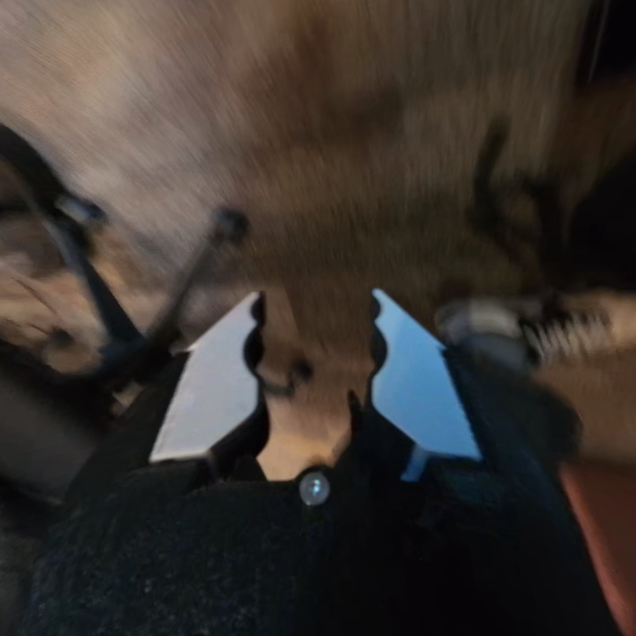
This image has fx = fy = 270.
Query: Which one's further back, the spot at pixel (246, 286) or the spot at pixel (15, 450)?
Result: That's the spot at pixel (246, 286).
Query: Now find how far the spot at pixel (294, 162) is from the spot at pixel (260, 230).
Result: Straight line: 135 mm.
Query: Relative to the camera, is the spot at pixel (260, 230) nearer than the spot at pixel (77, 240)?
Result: yes
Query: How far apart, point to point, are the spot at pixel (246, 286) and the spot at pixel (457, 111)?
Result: I get 458 mm.
